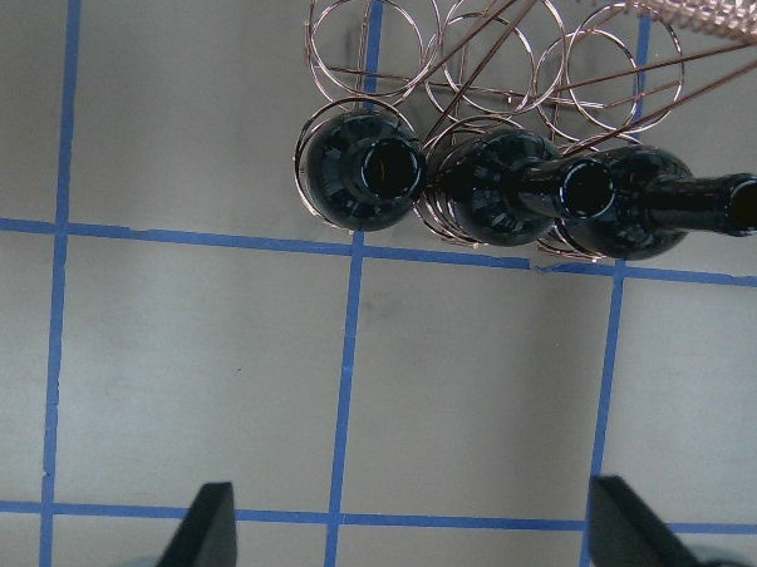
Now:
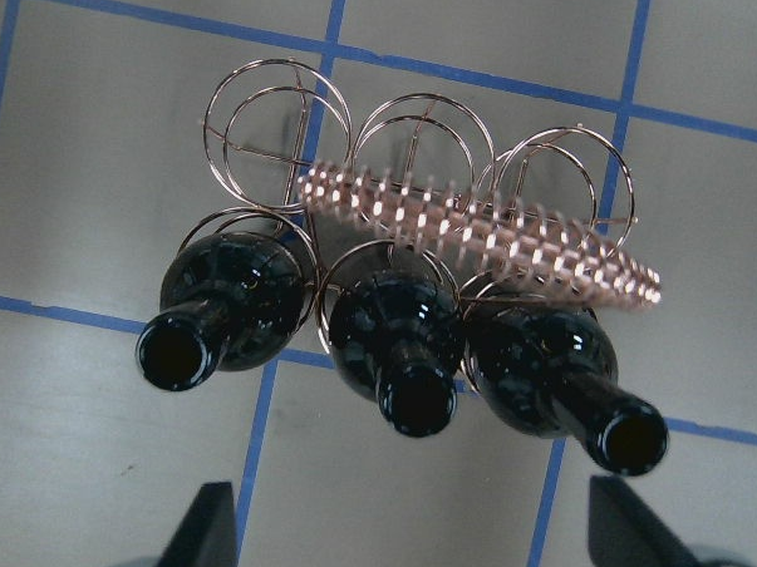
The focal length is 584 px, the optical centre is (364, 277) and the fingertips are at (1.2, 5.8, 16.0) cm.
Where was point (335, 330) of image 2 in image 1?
[456, 190]
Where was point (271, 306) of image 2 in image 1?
[410, 164]
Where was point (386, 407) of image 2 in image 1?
[558, 199]
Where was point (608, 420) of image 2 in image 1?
[730, 192]
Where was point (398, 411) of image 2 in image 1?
[572, 199]
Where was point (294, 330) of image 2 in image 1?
[415, 201]
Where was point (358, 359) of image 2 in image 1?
[482, 206]
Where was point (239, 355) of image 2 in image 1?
[376, 214]
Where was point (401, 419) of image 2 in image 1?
[574, 206]
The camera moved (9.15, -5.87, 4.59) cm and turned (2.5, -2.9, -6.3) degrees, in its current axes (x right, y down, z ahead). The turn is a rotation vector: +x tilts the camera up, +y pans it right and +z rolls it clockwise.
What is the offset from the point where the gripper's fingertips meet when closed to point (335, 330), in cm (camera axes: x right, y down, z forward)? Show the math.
Same point in image 1: (456, 190)
Lens distortion: small
Without the rotation = (456, 190) rotated by (-2.5, 2.9, 6.3) degrees = (494, 227)
Parallax in x = 494 - 335 = 159 px
Pixels from centre = 494 - 364 = 130 px
Depth = (focal length × move right - pixels from centre × move ahead) / parallax = (584 × 9.15 - 130 × 4.59) / 159 = (5343.6 - 596.7) / 159 = 4746.9 / 159 = 29.9 cm
Right of the camera = (x - centre x) × depth / focal length = (335 - 364) × 29.9 / 584 = -1.5 cm
Down from the camera = (y - centre y) × depth / focal length = (330 - 277) × 29.9 / 584 = 2.7 cm
Offset = (right, down, depth) - fingertips = (-1.5, 2.7, 29.9) - (1.2, 5.8, 16.0) = (-2.7, -3.1, 13.9) cm
Is that point where the fingertips would close? no
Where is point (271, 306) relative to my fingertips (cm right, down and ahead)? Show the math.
Same point in image 1: (410, 164)
Lens distortion: small
Without the rotation = (410, 164) rotated by (-2.5, 2.9, 6.3) degrees = (450, 197)
Parallax in x = 450 - 271 = 179 px
Pixels from centre = 450 - 364 = 86 px
Depth = (focal length × move right - pixels from centre × move ahead) / parallax = (584 × 9.15 - 86 × 4.59) / 179 = (5343.6 - 394.74) / 179 = 4948.86 / 179 = 27.6 cm
Right of the camera = (x - centre x) × depth / focal length = (271 - 364) × 27.6 / 584 = -4.4 cm
Down from the camera = (y - centre y) × depth / focal length = (306 - 277) × 27.6 / 584 = 1.4 cm
Offset = (right, down, depth) - fingertips = (-4.4, 1.4, 27.6) - (1.2, 5.8, 16.0) = (-5.6, -4.4, 11.6) cm
Is that point where the fingertips would close? no
